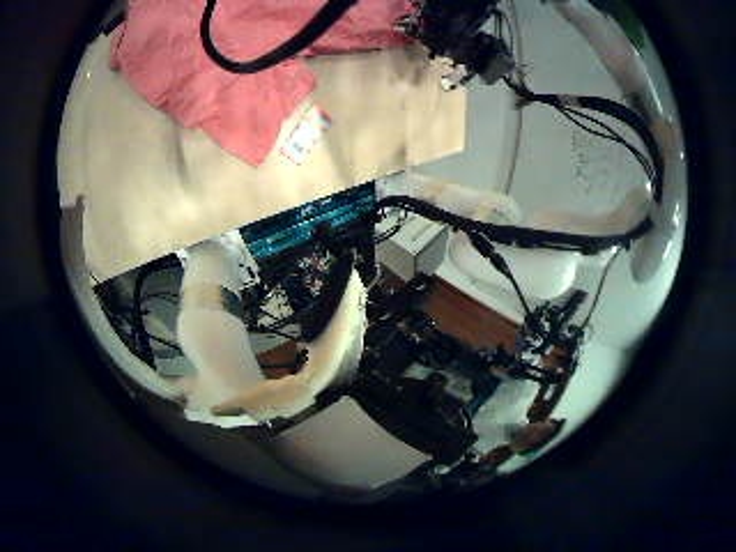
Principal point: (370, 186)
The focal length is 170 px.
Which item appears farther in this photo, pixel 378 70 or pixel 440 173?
pixel 440 173

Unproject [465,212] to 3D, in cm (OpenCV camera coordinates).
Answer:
(17.5, 4.9, 29.4)

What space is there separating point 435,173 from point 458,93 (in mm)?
810

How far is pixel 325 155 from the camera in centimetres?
29.0

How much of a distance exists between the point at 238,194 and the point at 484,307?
5.570ft

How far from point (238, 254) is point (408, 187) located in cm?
38.1

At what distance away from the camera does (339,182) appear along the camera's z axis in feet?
1.067

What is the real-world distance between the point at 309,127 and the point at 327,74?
93 millimetres

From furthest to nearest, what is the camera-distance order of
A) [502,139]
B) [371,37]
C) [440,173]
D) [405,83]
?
[440,173] → [502,139] → [405,83] → [371,37]

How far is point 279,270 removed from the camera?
1.170 feet

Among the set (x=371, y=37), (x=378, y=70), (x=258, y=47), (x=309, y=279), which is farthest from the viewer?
(x=309, y=279)

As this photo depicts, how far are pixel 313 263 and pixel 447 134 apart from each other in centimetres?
55.0

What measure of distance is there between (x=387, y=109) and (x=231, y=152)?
0.965ft

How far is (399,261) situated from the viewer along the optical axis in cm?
123.7

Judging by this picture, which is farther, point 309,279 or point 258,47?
point 309,279

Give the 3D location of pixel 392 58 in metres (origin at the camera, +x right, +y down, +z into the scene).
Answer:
(0.045, -0.267, 0.311)

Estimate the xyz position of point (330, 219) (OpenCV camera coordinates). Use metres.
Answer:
(-0.094, 0.077, 0.395)

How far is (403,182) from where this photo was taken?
0.415 meters

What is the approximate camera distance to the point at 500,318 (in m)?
0.930

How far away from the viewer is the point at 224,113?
16.1cm

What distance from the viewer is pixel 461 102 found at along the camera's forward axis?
1.753 feet

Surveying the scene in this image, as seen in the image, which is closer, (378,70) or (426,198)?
(378,70)

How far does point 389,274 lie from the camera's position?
1.537m
